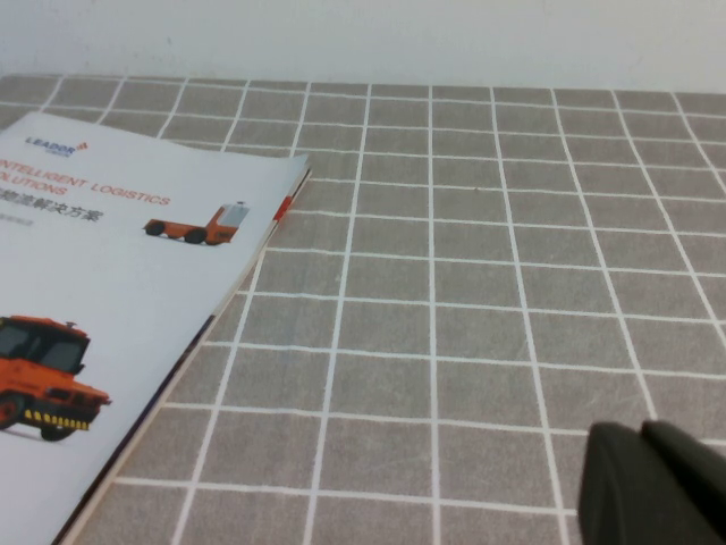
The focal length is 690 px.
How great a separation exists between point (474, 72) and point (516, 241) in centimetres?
20.9

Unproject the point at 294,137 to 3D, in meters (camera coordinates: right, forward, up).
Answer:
(-0.049, 0.502, 0.109)

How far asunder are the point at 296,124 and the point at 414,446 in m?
0.30

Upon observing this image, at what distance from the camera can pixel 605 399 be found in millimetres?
326

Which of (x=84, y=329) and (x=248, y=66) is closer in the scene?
(x=84, y=329)

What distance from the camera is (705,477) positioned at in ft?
0.31

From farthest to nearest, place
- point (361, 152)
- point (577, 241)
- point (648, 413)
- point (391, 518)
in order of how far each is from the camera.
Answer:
1. point (361, 152)
2. point (577, 241)
3. point (648, 413)
4. point (391, 518)

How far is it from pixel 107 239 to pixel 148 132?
0.13 m

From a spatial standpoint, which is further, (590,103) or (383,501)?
(590,103)

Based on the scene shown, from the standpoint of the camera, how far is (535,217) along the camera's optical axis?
1.434ft

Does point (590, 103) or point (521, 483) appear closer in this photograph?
point (521, 483)

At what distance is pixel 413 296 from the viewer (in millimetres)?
375

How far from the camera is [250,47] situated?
552mm

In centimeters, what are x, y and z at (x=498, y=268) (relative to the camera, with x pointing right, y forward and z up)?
(7.9, 39.6, 1.1)

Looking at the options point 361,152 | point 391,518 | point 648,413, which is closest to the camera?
point 391,518

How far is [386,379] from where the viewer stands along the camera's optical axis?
329mm

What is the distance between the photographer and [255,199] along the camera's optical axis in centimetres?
43.8

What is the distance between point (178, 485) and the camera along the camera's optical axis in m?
0.28

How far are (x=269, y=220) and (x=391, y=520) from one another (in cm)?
20.9

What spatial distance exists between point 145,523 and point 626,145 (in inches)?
16.45

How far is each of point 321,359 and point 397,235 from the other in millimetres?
112

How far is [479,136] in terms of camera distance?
512 millimetres

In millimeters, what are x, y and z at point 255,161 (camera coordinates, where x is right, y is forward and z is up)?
(-72, 473, 86)
